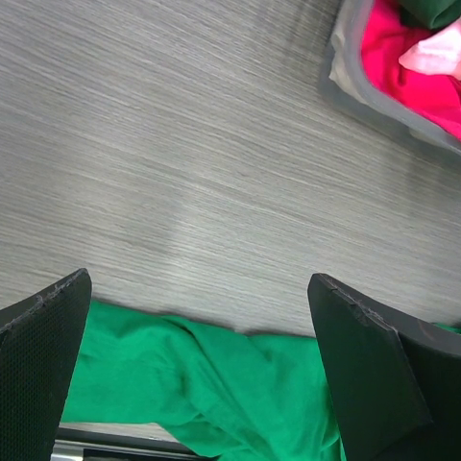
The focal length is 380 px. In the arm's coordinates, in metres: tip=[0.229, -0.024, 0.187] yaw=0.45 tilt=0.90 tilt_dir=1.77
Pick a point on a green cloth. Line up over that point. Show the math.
Green cloth: at (433, 14)
Going straight down, the gripper lands at: (142, 252)
Offset right in the image ~ 0.205 m
Offset up in the image ~ 0.181 m
Image right, in the arm's axes = (cos(yaw), sin(yaw)) = (cos(0.45), sin(0.45)) = (0.900, 0.435)
Image up, in the arm's axes = (-sin(yaw), cos(yaw)) = (-0.435, 0.900)
Move = offset right * image right + offset up * image up = 0.205 * (0.900, 0.435) + 0.181 * (-0.435, 0.900) = (0.106, 0.252) m
Goal = tip + move = (0.229, -0.024) + (0.106, 0.252) = (0.335, 0.228) m
Distance to move = sqrt(0.106**2 + 0.252**2) = 0.273 m
Lined up to begin with (within 0.02 m)? 0.273 >= 0.02, so no
